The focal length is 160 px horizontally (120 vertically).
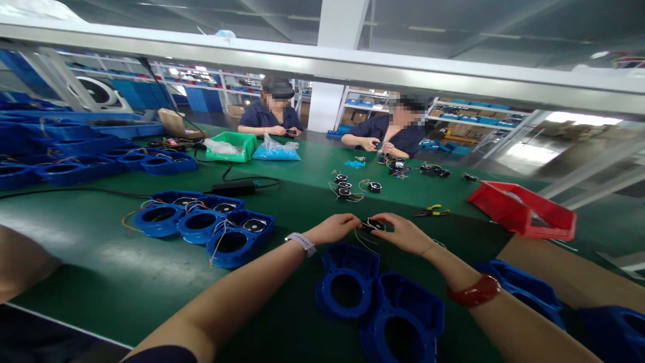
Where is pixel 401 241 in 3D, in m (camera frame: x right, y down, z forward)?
(0.155, 0.145, 0.298)

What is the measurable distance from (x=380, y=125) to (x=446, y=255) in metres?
1.000

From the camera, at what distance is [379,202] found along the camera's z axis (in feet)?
1.895

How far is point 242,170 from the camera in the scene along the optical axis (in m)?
0.692

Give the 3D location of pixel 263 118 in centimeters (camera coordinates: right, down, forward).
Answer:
(-39.1, -60.9, 109.6)

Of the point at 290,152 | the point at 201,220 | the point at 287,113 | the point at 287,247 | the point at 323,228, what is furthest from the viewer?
the point at 287,113

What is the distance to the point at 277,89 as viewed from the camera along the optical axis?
93.8 cm

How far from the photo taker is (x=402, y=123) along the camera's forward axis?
3.305 feet

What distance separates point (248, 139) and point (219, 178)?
11.05 inches

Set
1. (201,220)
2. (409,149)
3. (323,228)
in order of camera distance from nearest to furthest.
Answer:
(323,228) → (201,220) → (409,149)

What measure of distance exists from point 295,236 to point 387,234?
187 mm

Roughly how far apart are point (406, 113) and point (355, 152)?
46.3cm

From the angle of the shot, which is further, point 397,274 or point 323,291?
point 397,274

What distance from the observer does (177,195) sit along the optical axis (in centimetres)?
42.5

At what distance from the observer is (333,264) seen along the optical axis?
29.5cm

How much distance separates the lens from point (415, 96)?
778 mm

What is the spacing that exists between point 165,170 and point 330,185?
58.2cm

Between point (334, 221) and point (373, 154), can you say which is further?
point (373, 154)

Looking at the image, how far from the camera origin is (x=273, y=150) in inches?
30.23

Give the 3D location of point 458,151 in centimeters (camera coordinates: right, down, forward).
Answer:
(388.4, -119.7, 441.6)

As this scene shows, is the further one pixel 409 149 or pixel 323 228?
pixel 409 149

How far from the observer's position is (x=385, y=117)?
97.6 cm

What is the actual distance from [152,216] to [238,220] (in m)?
0.242
